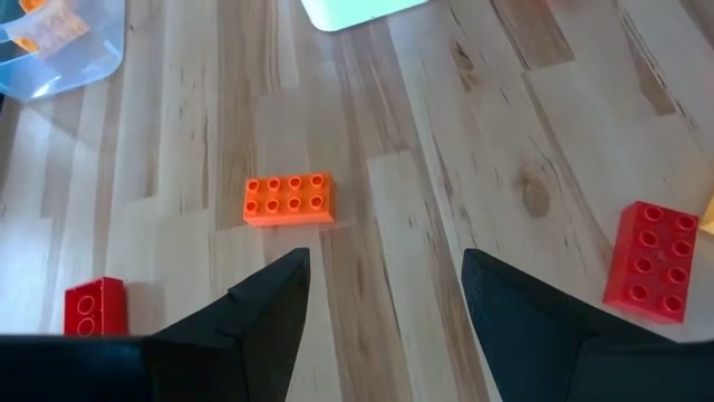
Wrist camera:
Input: Which would survive longer if the image were gradually cropped from the right: the orange block at x=288, y=199 or the red block at x=95, y=304?
Output: the red block
Input: Which side of centre, left or right, is the only one the red block at x=95, y=304 is present in?
Output: left
